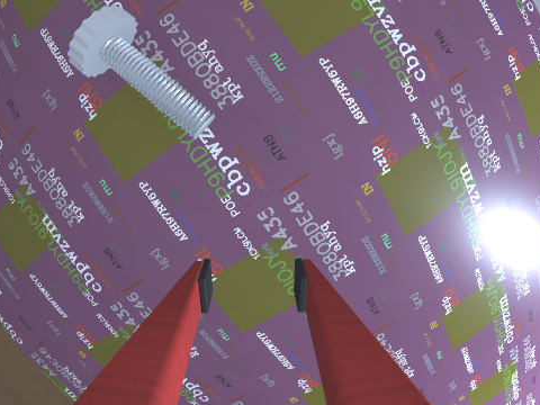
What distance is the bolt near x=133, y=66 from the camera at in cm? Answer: 16.6 centimeters
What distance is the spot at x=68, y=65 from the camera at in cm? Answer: 19.1 centimeters
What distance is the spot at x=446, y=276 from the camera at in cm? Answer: 24.5 centimeters
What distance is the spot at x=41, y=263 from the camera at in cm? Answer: 23.2 centimeters
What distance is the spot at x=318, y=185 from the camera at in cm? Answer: 22.1 centimeters
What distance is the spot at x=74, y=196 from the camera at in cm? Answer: 21.7 centimeters
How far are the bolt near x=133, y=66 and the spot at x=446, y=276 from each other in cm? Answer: 28.1 centimeters
